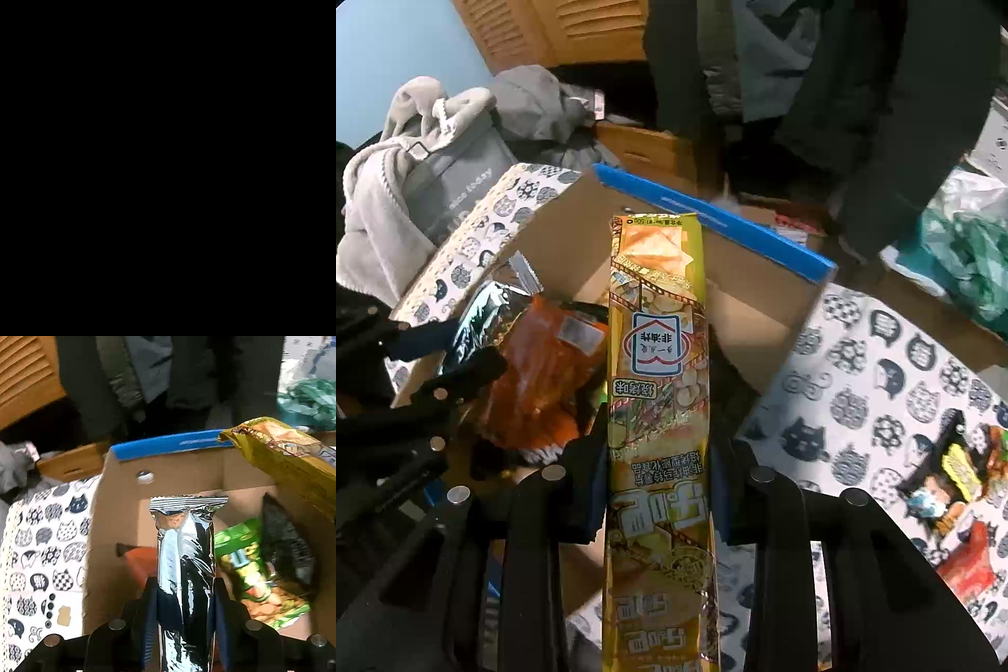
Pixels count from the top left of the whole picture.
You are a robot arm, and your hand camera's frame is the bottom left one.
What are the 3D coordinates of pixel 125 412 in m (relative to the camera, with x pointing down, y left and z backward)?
(-0.236, 0.111, -0.522)

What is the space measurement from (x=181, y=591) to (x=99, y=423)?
0.52 meters

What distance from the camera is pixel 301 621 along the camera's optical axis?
0.633ft

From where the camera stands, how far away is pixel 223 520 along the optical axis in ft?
0.95

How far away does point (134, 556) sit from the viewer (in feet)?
0.59

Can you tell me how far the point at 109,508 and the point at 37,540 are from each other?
0.709 ft

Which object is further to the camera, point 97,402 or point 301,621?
point 97,402

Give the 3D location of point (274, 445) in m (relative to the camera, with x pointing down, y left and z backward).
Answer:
(-0.037, -0.064, -0.119)

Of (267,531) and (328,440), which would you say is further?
(328,440)

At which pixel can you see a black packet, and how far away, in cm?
(288, 550), 18.5 cm

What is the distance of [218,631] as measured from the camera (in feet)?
0.27

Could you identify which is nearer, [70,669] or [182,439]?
[70,669]

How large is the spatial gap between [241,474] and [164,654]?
0.25m

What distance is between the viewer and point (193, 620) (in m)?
0.09

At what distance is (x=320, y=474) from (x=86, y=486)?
356 mm

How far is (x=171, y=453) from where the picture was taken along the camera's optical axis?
257 mm

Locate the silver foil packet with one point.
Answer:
(187, 572)

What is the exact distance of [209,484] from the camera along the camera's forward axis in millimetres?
305

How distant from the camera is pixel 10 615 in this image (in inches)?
10.40

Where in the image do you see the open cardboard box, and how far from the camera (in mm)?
(121, 515), 255 mm
